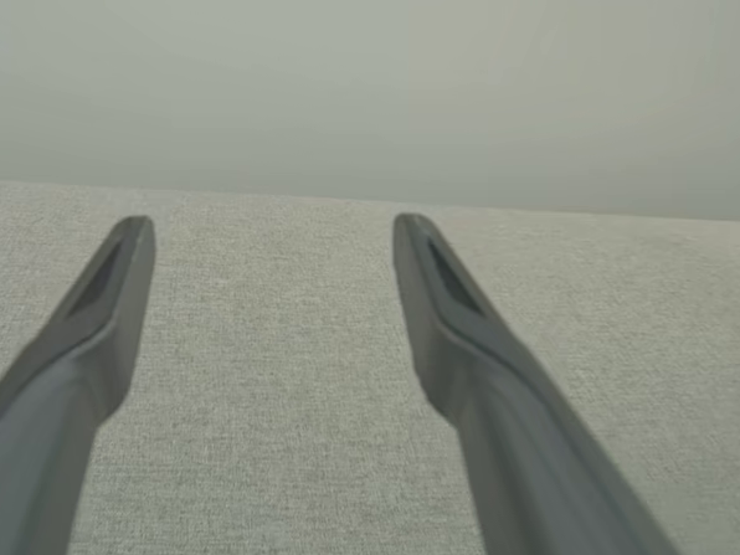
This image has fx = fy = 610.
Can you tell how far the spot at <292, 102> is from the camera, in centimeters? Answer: From the viewpoint of this photo, the spot at <292, 102> is 63 cm away.
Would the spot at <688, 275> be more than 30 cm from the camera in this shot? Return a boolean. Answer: True
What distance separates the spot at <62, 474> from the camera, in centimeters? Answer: Relative to the camera, the spot at <62, 474> sits at a depth of 7 cm.
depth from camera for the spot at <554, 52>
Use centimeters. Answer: Along the camera's viewing axis, the spot at <554, 52> is 66 cm out.
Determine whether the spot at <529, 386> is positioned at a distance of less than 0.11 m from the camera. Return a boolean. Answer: True
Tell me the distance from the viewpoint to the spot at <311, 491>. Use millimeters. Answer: Measured from the camera, the spot at <311, 491> is 247 mm away.
